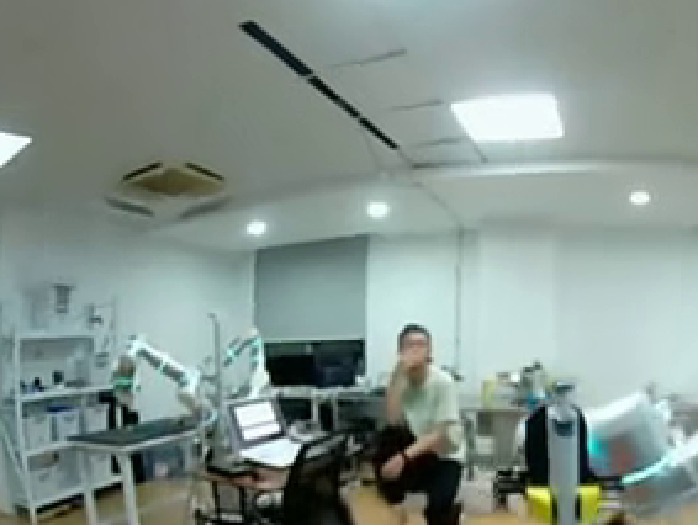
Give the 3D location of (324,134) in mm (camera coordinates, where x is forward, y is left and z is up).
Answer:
(3512, 211, 867)

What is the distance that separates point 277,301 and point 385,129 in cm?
355.9

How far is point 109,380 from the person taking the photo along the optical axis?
4661 millimetres

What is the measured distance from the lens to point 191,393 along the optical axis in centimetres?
271.3

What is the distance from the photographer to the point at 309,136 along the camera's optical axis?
11.725 ft

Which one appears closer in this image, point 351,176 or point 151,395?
point 351,176

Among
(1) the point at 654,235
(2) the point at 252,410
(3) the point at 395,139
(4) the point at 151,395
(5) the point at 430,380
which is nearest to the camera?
(2) the point at 252,410

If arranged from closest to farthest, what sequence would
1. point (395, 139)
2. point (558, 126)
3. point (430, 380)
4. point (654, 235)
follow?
1. point (430, 380)
2. point (558, 126)
3. point (395, 139)
4. point (654, 235)

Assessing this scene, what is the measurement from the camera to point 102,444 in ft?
9.052

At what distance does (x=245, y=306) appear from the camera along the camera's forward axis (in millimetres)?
6813

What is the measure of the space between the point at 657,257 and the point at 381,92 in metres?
3.458

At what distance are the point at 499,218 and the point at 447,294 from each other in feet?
3.242

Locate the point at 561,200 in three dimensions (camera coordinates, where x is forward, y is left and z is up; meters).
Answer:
(4.383, -1.823, 0.598)

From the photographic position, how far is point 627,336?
458.7 cm

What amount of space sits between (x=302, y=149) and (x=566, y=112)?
1819mm

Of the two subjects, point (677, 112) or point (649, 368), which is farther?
point (649, 368)

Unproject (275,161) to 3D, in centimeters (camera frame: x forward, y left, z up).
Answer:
(400.7, 60.5, 78.7)

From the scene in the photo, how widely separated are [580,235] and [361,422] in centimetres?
301.5

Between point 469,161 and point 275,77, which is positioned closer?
point 275,77

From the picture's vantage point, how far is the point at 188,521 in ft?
10.239

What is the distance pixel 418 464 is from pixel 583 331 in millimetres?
3087

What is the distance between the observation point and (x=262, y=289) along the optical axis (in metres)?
6.702

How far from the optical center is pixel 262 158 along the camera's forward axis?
3.944 m
